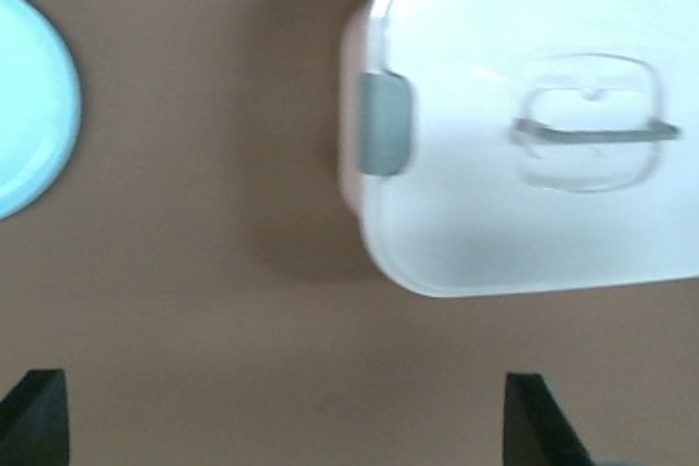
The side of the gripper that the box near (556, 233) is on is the right.
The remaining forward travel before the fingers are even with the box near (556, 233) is 0.360 metres.
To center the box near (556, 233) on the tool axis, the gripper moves 0.169 metres to the right and 0.040 metres down.
